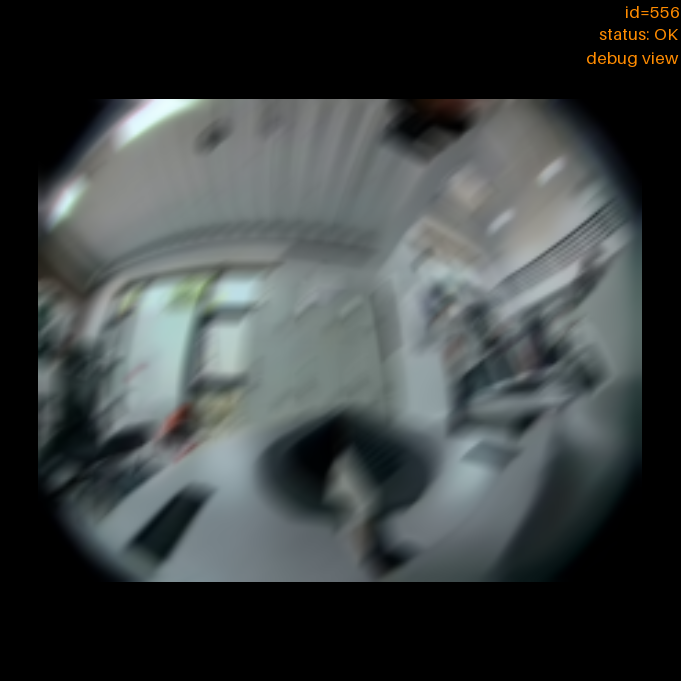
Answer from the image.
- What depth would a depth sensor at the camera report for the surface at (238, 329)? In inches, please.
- 57.6 inches
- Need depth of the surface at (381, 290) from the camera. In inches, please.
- 43.6 inches
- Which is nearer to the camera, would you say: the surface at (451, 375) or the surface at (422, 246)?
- The surface at (451, 375)
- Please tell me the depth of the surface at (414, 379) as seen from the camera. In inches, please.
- 34.0 inches
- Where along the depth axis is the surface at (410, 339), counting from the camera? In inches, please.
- 40.8 inches
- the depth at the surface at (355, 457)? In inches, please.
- 3.3 inches
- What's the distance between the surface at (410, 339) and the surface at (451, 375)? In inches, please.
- 18.1 inches
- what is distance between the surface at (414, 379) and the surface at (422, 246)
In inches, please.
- 150.9 inches
